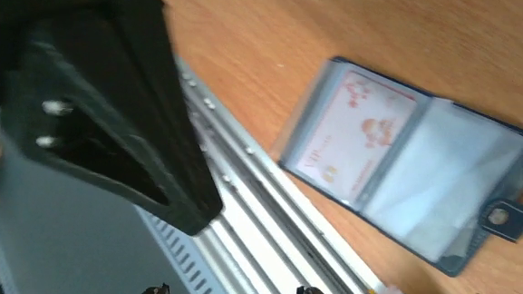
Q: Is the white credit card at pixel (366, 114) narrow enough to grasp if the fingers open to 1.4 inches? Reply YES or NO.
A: NO.
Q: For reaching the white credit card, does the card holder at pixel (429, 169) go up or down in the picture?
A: up
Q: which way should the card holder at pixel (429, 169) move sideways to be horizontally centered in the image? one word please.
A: left
